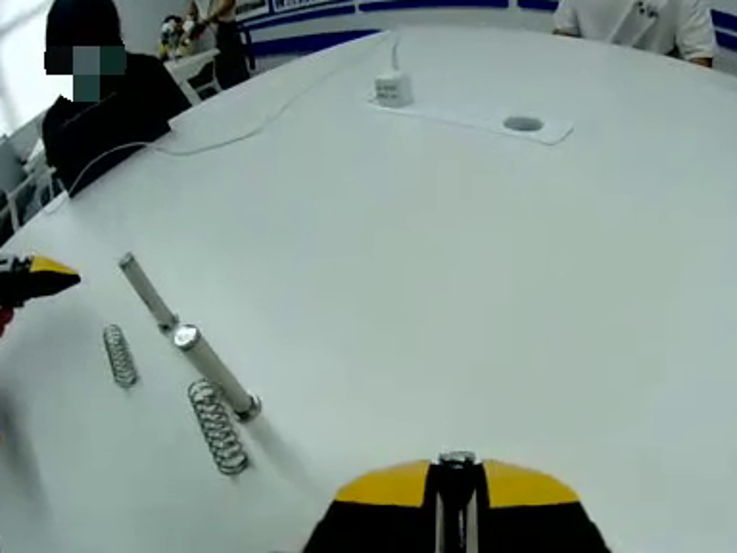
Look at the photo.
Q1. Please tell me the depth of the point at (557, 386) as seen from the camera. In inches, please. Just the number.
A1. 6

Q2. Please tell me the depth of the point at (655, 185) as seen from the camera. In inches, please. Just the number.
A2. 10

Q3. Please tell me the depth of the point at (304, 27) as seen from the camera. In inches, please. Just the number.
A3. 119

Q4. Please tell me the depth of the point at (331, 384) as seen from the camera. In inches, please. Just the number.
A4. 7

